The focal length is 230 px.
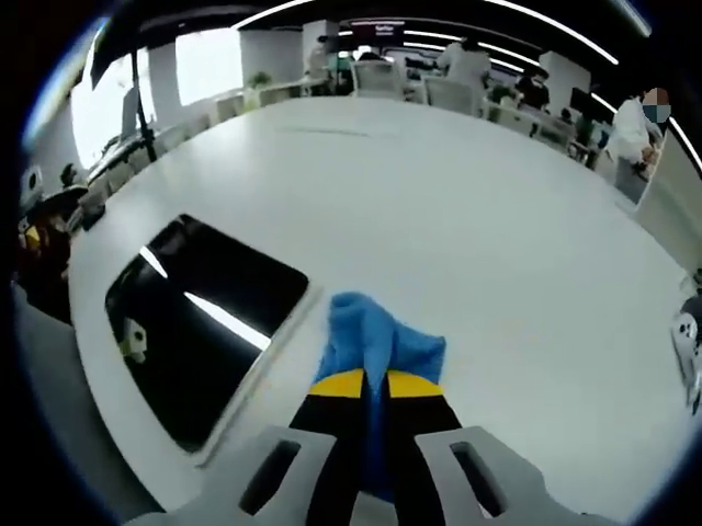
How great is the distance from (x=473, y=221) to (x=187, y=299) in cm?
28.6

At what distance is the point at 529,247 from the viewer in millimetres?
207

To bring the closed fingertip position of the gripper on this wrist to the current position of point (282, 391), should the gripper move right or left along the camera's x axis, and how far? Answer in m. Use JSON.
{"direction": "left", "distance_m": 0.057}

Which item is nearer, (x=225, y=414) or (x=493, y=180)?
(x=225, y=414)

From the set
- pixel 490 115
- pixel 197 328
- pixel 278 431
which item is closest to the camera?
pixel 278 431

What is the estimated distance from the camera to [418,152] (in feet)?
1.171

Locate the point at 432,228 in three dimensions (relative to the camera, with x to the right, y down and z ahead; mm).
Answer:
(70, -37, 217)

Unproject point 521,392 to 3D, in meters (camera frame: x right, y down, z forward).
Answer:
(0.108, 0.086, 0.111)

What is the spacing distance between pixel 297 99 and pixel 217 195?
3.381 feet

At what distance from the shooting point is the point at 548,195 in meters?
0.306

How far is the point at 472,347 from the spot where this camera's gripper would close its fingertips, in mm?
64

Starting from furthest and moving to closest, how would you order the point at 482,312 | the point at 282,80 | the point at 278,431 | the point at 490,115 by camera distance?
1. the point at 282,80
2. the point at 490,115
3. the point at 482,312
4. the point at 278,431

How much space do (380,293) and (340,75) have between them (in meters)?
4.326

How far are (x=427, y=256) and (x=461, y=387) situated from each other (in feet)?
0.359

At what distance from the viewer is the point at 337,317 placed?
0.128 m

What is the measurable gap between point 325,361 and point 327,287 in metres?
0.059

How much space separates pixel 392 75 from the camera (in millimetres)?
1597

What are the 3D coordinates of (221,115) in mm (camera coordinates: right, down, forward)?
(-2668, -2876, 3091)

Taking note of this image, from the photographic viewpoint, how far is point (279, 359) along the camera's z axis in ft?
0.420

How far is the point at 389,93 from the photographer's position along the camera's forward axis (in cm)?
172.9

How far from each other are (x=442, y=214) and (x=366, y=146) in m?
0.219

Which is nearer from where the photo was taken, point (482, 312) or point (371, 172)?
point (482, 312)

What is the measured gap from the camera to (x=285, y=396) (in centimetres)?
11.3

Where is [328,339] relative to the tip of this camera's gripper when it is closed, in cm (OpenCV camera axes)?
(-3.2, -1.0, 1.1)

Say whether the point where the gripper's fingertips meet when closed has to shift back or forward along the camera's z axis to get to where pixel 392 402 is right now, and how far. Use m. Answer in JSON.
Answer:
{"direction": "back", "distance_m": 0.050}

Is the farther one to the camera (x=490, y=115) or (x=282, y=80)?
(x=282, y=80)

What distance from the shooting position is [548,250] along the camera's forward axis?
0.205 metres
